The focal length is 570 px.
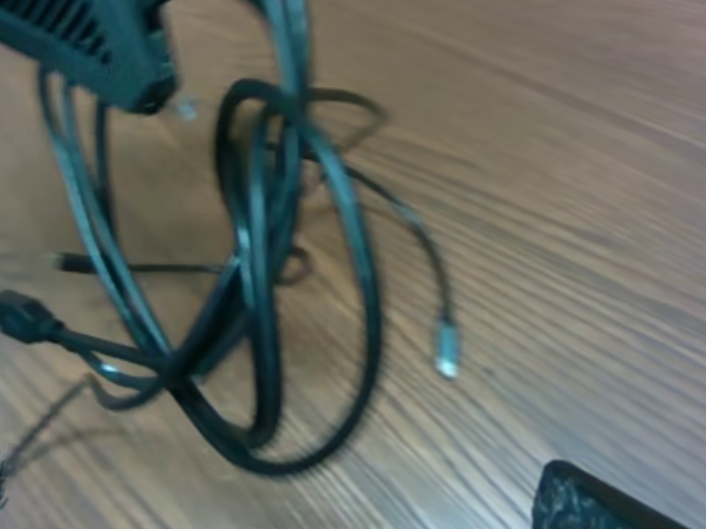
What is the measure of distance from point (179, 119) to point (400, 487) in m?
0.352

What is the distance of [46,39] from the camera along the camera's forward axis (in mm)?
162

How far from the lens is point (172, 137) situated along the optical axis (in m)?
0.466

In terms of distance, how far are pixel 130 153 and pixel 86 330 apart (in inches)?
6.77

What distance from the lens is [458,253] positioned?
0.361m

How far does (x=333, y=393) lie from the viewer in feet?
1.032

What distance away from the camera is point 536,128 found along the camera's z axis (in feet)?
1.362

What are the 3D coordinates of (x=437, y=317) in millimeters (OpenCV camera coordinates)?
(47, 31, 336)

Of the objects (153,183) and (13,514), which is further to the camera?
(153,183)

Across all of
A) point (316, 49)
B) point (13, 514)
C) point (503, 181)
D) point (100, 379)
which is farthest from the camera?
point (316, 49)

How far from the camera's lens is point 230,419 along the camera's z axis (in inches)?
12.25

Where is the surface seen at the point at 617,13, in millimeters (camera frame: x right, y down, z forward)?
(203, -195, 478)

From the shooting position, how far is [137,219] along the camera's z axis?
1.360ft

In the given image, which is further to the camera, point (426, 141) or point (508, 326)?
point (426, 141)

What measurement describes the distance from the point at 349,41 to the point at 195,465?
15.00 inches

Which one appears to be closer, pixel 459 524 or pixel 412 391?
pixel 459 524

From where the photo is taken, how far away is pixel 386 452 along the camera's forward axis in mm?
293

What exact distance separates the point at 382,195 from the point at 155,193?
0.580ft

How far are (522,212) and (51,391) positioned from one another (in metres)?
0.317

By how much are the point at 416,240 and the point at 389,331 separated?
0.067 meters

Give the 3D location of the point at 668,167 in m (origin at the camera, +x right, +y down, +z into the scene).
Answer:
(0.191, -0.059, 0.380)

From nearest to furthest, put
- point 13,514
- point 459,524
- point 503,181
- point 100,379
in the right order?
point 459,524 < point 13,514 < point 100,379 < point 503,181

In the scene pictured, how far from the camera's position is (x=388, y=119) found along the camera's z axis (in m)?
0.441
